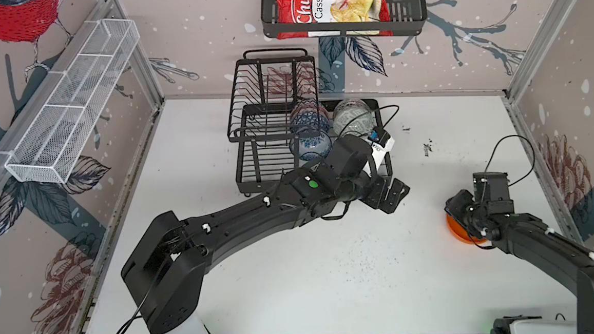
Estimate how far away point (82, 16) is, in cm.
93.2
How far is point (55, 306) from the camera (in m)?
0.794
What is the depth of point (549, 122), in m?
1.123
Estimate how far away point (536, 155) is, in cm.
114.7
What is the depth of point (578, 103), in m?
0.952
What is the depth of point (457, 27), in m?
1.122
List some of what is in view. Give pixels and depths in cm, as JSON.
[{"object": "white wire mesh shelf", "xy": [54, 139], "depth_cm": 73.0}]
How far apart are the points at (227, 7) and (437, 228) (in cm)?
81.9
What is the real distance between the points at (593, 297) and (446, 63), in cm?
88.3
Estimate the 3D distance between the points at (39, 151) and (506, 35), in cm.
121.9
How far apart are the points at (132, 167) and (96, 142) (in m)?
0.179
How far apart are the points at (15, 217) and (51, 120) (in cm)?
19.2
